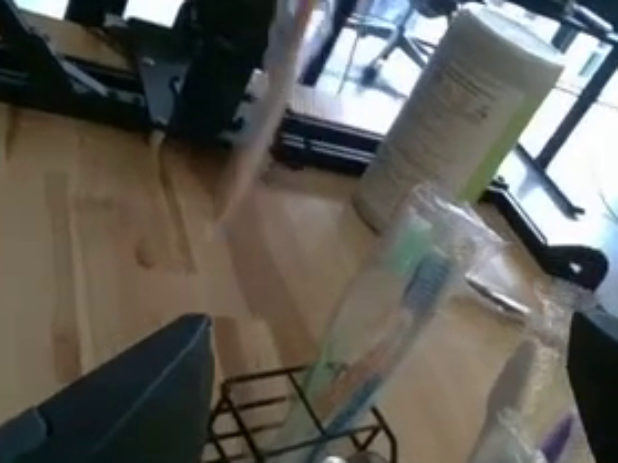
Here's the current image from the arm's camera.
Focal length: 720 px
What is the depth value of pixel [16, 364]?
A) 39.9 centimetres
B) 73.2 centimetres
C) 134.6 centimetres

A

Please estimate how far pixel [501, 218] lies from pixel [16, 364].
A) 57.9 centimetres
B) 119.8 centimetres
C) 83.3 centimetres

A

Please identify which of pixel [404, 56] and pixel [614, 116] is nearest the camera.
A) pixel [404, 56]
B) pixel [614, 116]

A

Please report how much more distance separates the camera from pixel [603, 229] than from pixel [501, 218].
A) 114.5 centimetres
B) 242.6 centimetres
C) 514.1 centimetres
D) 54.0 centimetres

B

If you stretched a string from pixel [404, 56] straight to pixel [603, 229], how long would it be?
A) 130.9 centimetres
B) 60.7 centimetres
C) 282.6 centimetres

A

